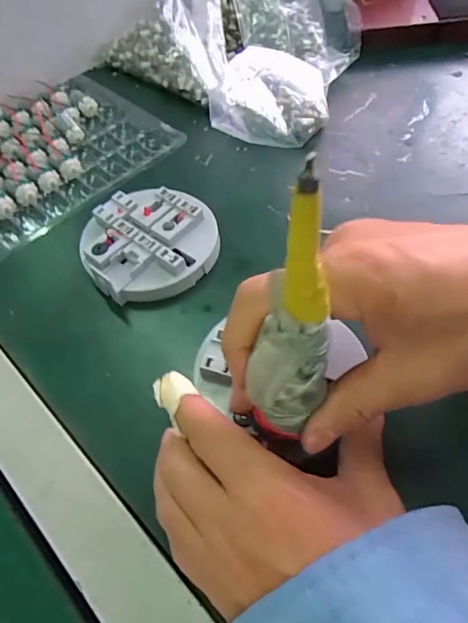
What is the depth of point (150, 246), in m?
0.33
